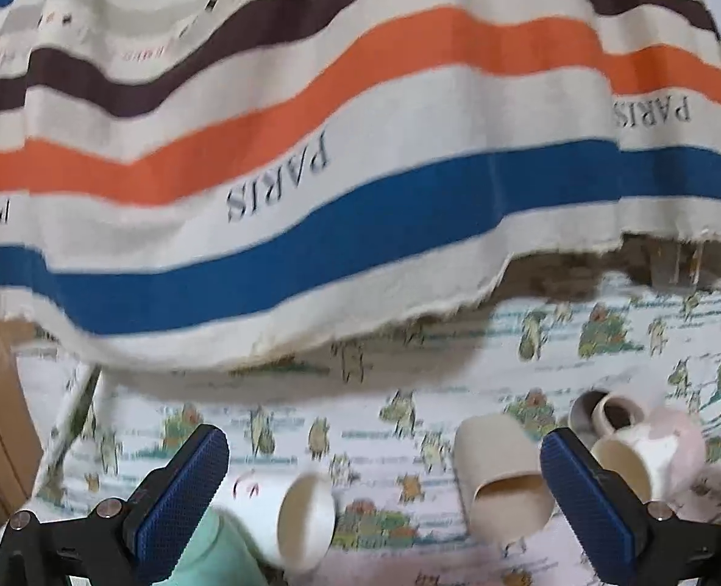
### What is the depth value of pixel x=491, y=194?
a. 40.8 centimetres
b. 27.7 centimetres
b.

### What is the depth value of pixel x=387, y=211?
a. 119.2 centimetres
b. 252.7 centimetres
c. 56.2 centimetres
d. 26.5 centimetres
d.

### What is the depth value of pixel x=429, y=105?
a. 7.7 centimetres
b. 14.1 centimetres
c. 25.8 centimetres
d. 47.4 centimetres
c.

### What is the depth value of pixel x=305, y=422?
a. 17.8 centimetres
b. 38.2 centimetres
b.

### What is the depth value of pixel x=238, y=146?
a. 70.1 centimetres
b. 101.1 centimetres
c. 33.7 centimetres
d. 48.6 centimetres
c.

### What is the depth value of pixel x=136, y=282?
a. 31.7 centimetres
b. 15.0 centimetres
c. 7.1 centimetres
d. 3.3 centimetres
a.

